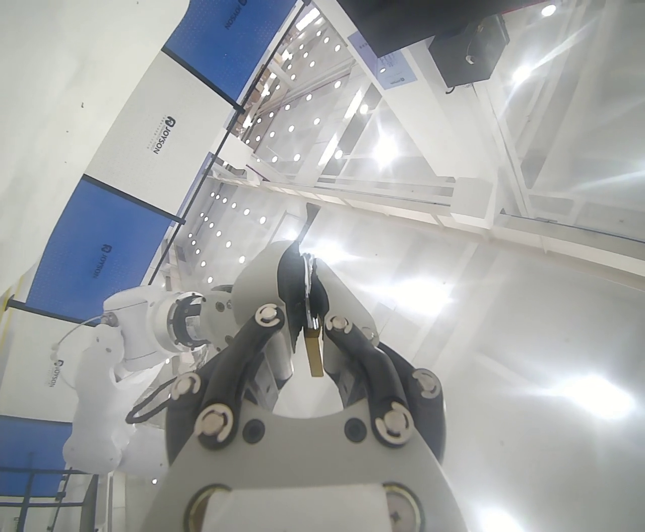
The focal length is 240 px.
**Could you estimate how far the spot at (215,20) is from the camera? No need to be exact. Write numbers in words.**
two hundred twenty-six centimetres

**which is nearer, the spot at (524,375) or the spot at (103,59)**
the spot at (103,59)

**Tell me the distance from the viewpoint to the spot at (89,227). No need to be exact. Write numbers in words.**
two hundred forty-five centimetres

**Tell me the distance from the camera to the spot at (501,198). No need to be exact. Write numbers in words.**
four hundred thirty-one centimetres

